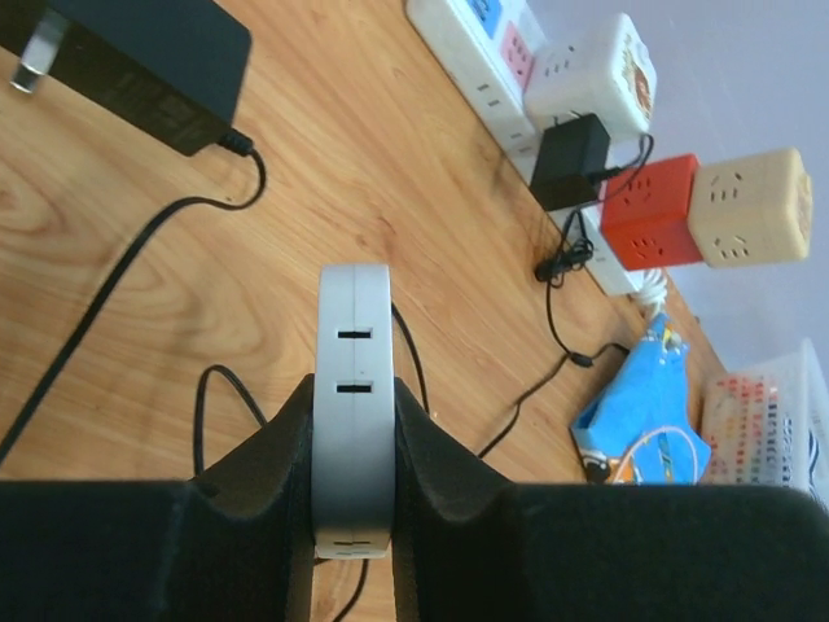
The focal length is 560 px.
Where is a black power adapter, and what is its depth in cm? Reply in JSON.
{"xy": [152, 55], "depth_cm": 17.5}
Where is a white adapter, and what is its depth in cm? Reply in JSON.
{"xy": [593, 77], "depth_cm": 31.5}
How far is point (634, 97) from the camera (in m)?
0.32
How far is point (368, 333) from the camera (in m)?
0.12
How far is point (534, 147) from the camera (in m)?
0.37
